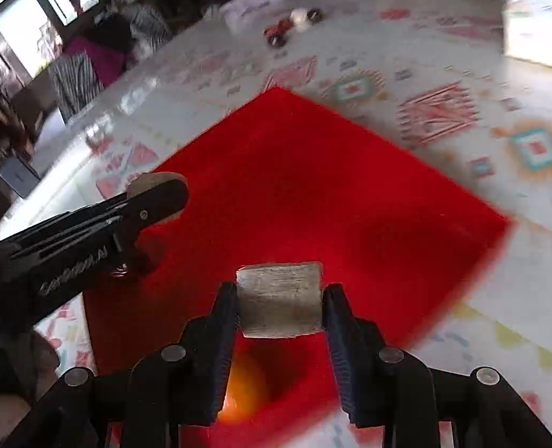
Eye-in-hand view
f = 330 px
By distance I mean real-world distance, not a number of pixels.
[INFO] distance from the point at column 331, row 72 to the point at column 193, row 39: 436 millimetres
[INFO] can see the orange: yep
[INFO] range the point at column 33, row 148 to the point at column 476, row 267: 4441 millimetres
